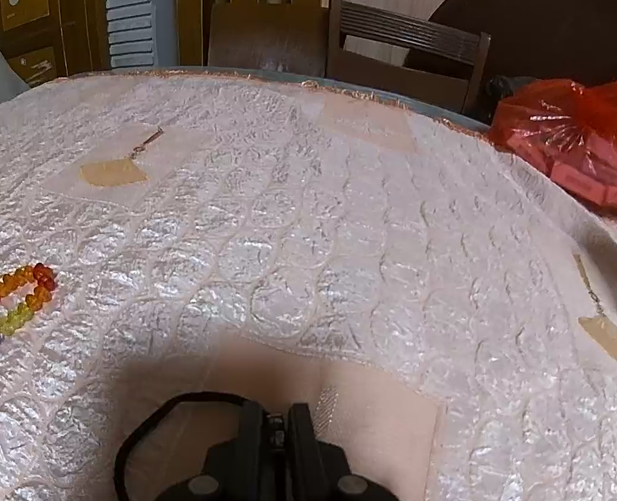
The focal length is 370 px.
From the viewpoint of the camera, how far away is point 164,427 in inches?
4.31

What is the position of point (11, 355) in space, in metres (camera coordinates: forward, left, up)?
(0.118, 0.133, -0.041)

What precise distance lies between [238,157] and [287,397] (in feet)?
0.660

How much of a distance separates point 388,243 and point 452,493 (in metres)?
0.140

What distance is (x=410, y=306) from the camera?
0.569ft

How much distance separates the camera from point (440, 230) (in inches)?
9.15

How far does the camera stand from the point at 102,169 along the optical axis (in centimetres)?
25.2

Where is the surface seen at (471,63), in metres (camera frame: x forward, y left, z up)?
(0.750, -0.402, 0.475)

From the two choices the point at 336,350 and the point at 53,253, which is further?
the point at 53,253

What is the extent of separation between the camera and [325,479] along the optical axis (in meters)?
0.073

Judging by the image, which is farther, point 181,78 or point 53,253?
point 181,78

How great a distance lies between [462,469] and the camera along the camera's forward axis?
4.34 inches

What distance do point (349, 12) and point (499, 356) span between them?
0.856m

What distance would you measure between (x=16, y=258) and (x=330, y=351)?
0.609 ft

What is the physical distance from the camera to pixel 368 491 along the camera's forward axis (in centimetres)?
6.7

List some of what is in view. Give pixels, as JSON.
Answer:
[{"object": "red plastic bag", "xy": [578, 147]}]

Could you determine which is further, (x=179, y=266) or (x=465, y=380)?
(x=179, y=266)

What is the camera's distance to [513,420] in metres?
0.129
